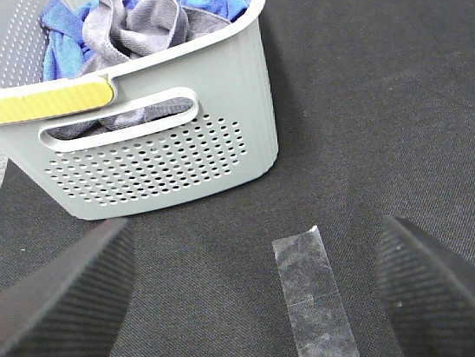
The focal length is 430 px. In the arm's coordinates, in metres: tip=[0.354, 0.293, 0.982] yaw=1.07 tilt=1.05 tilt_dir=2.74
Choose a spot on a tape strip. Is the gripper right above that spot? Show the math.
Tape strip: pixel (322, 334)
Spot straight below the gripper: below the image
Gap right in the image ~ 0.017 m
Gap up in the image ~ 0.039 m
Image right, in the arm's axes = (cos(yaw), sin(yaw)) = (cos(1.07), sin(1.07)) = (0.480, 0.877)
Image up, in the arm's axes = (-sin(yaw), cos(yaw)) = (-0.877, 0.480)
Move = gap right * image right + gap up * image up = 0.017 * (0.480, 0.877) + 0.039 * (-0.877, 0.480) = (-0.026, 0.034) m
Goal = tip + move = (0.354, 0.293) + (-0.026, 0.034) = (0.328, 0.327) m
Length of the move = sqrt((-0.026)**2 + 0.034**2) = 0.043 m
Lined up (within 0.02 m)? 0.043 >= 0.02, so no
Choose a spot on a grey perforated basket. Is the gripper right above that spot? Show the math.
Grey perforated basket: pixel (188, 156)
Spot straight below the gripper: below the image
Gap right in the image ~ -0.085 m
Gap up in the image ~ 0.169 m
Image right, in the arm's axes = (cos(yaw), sin(yaw)) = (cos(1.07), sin(1.07)) = (0.480, 0.877)
Image up, in the arm's axes = (-sin(yaw), cos(yaw)) = (-0.877, 0.480)
Move = gap right * image right + gap up * image up = -0.085 * (0.480, 0.877) + 0.169 * (-0.877, 0.480) = (-0.189, 0.007) m
Goal = tip + move = (0.354, 0.293) + (-0.189, 0.007) = (0.165, 0.300) m
Length of the move = sqrt((-0.189)**2 + 0.007**2) = 0.189 m
Lined up (within 0.02 m)? 0.189 >= 0.02, so no
